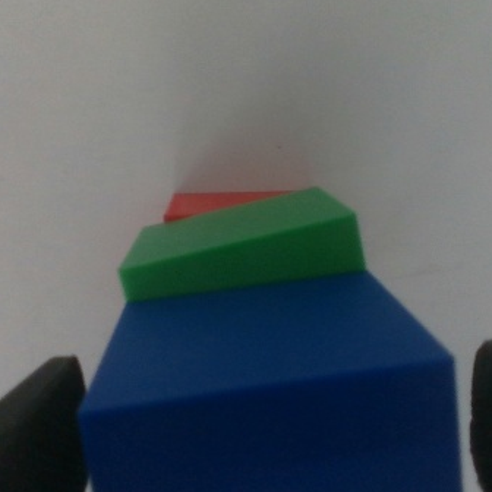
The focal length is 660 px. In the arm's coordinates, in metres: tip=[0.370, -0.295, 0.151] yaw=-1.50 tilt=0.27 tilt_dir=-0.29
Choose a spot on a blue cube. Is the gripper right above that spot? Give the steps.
Blue cube: pixel (274, 385)
Where the gripper would land: (294, 392)
Gap right in the picture ≈ -0.004 m
Gap up in the picture ≈ 0.007 m
Picture right, in the arm's axes = (cos(yaw), sin(yaw)) = (cos(-1.50), sin(-1.50)) = (0.071, -0.997)
Picture up, in the arm's axes = (-sin(yaw), cos(yaw)) = (0.997, 0.071)
Move = gap right · picture right + gap up · picture up = -0.004 · (0.071, -0.997) + 0.007 · (0.997, 0.071) = (0.007, 0.004) m
Target = tip + move = (0.370, -0.295) + (0.007, 0.004) = (0.377, -0.291) m
Length of the move = √(0.007² + 0.004²) = 0.008 m
Lined up (within 0.02 m)? 0.008 < 0.02, so yes
